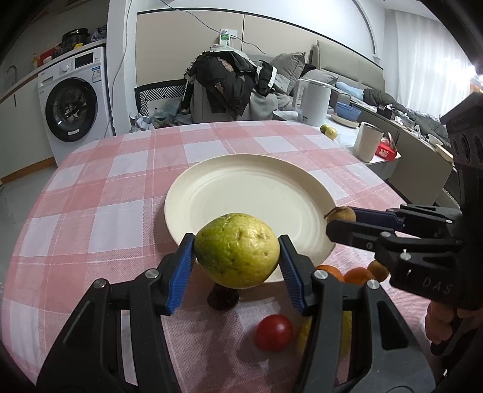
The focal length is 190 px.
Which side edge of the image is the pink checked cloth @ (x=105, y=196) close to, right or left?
left

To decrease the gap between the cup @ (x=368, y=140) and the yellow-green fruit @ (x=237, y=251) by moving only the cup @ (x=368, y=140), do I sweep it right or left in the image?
left

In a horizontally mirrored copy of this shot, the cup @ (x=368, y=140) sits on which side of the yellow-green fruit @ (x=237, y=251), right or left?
left

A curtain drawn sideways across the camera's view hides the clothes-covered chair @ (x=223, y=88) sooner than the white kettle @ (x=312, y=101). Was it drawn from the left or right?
left

